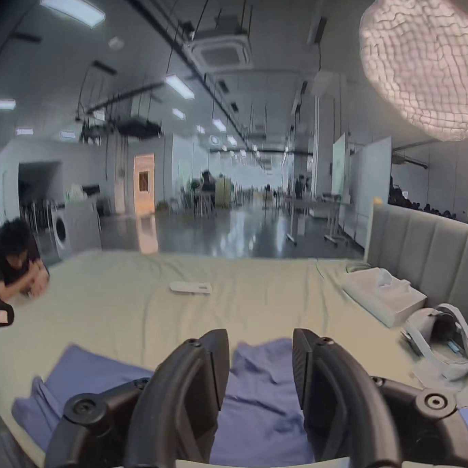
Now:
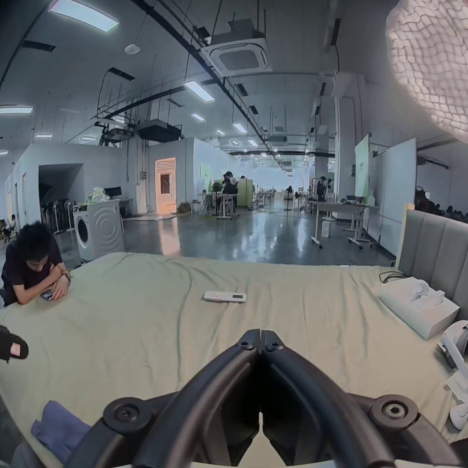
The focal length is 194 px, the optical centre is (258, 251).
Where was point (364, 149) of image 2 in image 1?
[340, 148]
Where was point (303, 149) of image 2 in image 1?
[282, 148]
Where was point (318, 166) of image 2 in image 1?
[297, 165]
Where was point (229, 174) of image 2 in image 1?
[207, 172]
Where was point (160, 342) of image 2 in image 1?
[128, 331]
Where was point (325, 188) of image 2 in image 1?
[303, 187]
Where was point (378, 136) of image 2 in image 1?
[356, 135]
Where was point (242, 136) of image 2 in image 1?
[222, 133]
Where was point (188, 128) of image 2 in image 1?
[168, 124]
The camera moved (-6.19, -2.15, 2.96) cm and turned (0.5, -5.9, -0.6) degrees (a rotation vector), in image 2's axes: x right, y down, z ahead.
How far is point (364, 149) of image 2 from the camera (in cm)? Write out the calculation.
Same point in image 1: (340, 148)
Lens distortion: too large to triangulate
Depth ≈ 331.8 cm
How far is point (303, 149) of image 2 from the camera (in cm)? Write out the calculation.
Same point in image 1: (282, 148)
Lens distortion: too large to triangulate
Depth ≈ 655.6 cm
